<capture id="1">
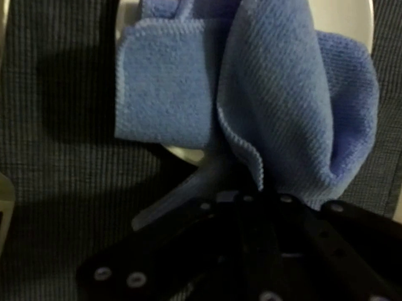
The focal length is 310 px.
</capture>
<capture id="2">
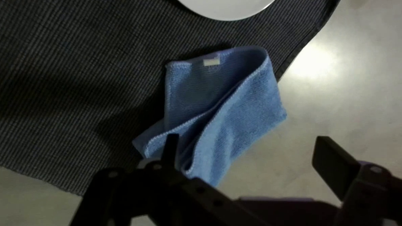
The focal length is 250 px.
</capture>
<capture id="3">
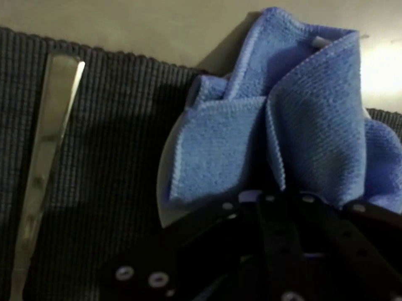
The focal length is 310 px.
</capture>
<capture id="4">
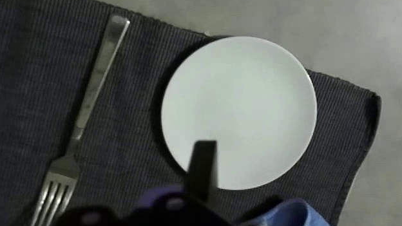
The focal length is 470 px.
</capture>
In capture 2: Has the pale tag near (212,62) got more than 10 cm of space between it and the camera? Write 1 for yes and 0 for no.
1

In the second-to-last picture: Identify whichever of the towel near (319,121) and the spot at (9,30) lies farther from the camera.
That would be the spot at (9,30).

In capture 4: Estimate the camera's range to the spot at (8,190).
43.2 cm, roughly.

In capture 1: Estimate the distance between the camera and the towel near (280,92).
The camera is 13.0 cm from the towel near (280,92).

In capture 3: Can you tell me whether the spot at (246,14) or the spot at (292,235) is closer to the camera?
Going with the spot at (292,235).

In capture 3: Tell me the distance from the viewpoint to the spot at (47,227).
Looks like 16.7 cm.

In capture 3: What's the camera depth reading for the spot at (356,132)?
Somewhere near 12.8 cm.

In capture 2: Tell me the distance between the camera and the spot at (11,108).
I'd say 20.8 cm.

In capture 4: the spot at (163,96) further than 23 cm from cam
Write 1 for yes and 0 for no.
1

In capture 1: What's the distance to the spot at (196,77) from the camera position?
I'd say 14.2 cm.

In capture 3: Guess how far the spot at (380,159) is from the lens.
14.6 cm, roughly.

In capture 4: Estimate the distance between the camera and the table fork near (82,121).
About 42.2 cm.

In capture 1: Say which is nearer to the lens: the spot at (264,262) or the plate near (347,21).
Should be the spot at (264,262).

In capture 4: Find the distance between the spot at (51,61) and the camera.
The camera is 41.1 cm from the spot at (51,61).

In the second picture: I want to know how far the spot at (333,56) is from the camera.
It's about 28.6 cm away.

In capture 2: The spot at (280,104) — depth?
23.4 cm.

